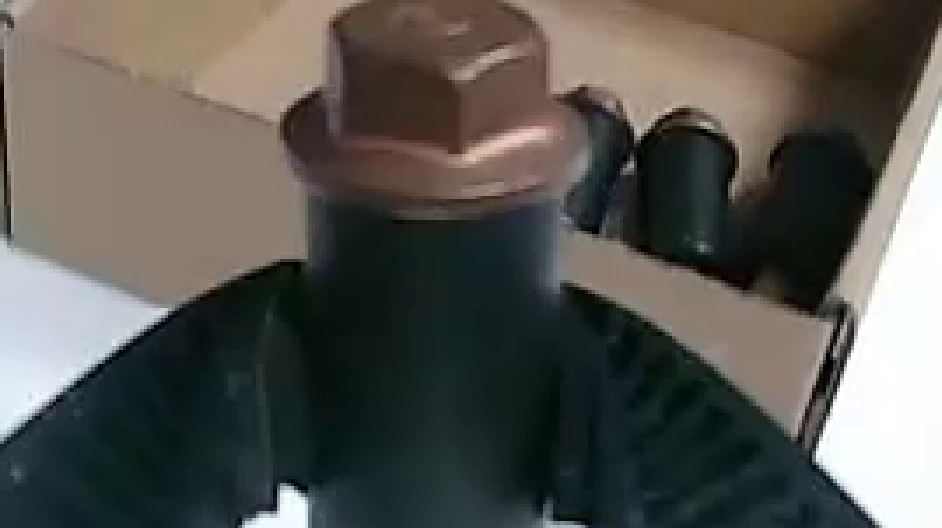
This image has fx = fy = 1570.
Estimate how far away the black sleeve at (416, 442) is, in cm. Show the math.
Physical span ~ 2.0 cm
Edges: (315, 449), (559, 434)
Span in the image = sqrt((559 - 315)**2 + (449 - 434)**2) = 244 px
Depth = focal length * physical span / span in the image = 1570 * 2.0 / 244 = 12.9 cm
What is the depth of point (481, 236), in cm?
11.5
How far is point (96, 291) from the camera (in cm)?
28.6
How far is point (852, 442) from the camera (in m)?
0.280
